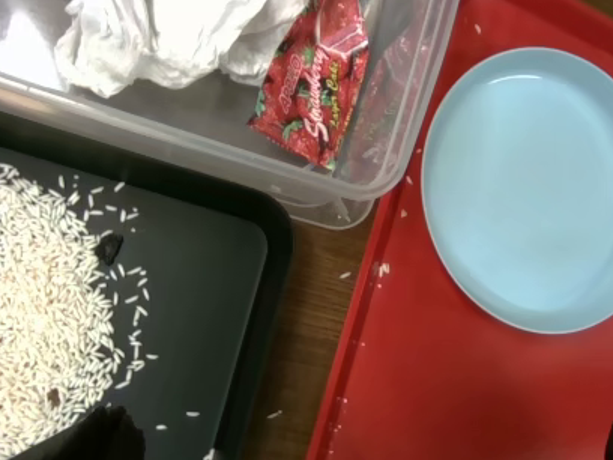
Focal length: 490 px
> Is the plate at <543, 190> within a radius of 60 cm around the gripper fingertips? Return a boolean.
True
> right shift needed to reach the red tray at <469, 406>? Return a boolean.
True
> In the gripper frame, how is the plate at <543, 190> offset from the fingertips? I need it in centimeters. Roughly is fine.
In the end effector's own frame, reaching the plate at <543, 190> takes a move of 11 cm to the right, 3 cm down and 25 cm forward.
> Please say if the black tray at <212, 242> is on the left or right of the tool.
I'm going with left.
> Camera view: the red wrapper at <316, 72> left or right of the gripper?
I'd say left.
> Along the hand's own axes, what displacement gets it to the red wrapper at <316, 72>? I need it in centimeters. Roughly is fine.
Move the gripper 3 cm to the left, 5 cm up and 22 cm forward.
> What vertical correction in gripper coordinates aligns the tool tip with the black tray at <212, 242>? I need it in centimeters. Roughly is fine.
In the tool frame, the vertical correction needed to align with the black tray at <212, 242> is 4 cm down.
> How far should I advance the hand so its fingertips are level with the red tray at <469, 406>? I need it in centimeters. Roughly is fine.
The red tray at <469, 406> is 17 cm ahead.
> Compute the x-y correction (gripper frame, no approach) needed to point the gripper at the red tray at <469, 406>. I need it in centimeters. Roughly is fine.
The in-plane displacement from the gripper axis to the red tray at <469, 406> amounts to 6 cm to the right and 15 cm down.
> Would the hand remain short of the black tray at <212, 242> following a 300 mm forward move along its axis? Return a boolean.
False
